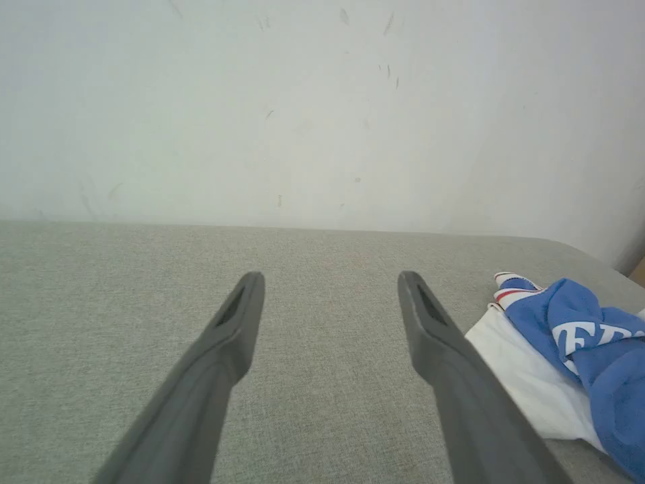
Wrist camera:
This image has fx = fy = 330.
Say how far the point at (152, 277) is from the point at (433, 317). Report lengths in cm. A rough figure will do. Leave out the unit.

27

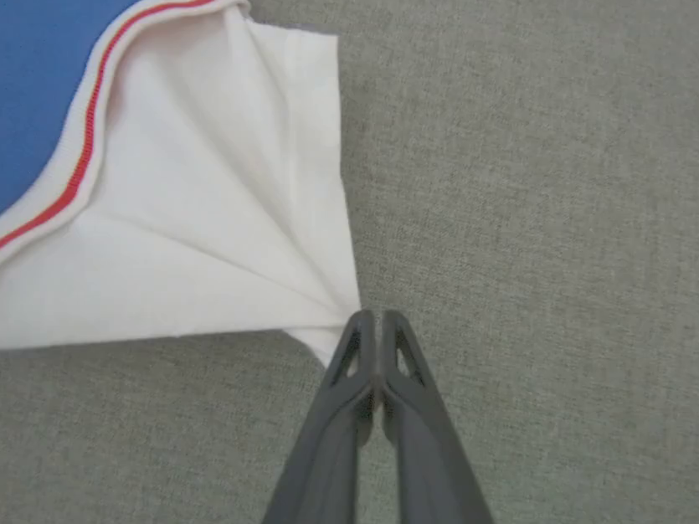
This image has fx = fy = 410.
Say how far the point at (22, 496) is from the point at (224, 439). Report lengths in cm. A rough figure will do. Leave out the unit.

6

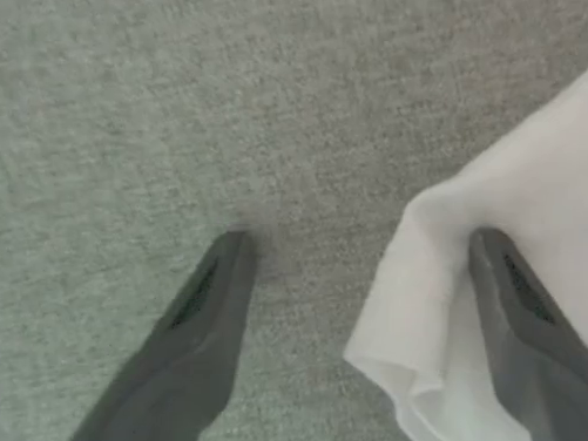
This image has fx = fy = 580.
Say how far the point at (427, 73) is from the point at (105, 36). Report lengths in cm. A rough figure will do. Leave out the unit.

5

